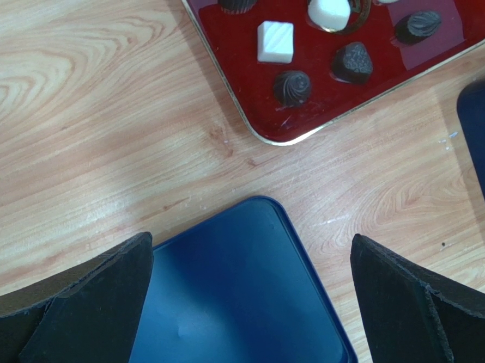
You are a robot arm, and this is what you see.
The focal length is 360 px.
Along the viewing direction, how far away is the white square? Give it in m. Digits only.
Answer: 0.265
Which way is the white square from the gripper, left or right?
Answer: right
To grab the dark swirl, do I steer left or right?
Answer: right
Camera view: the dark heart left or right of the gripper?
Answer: right
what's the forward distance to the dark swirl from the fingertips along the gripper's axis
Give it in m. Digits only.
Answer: 0.158
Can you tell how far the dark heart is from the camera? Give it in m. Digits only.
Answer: 0.277
